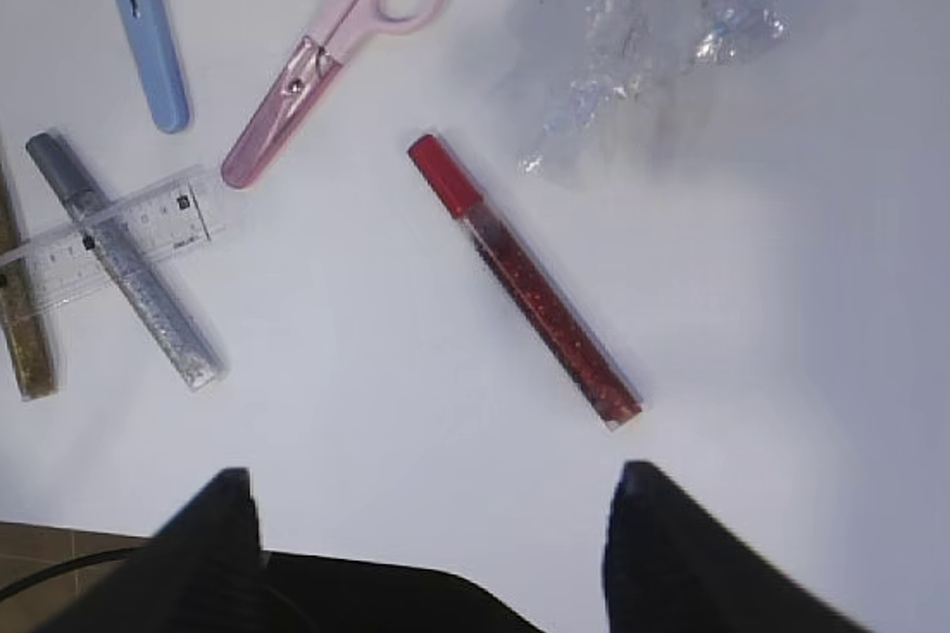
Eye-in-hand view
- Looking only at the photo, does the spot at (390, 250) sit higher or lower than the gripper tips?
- Higher.
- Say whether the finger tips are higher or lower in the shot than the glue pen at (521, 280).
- Lower.
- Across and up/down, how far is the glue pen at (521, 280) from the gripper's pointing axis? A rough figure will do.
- Right 4 centimeters, then down 5 centimeters.
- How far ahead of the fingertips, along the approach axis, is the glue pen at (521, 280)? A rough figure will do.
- 19 centimeters.
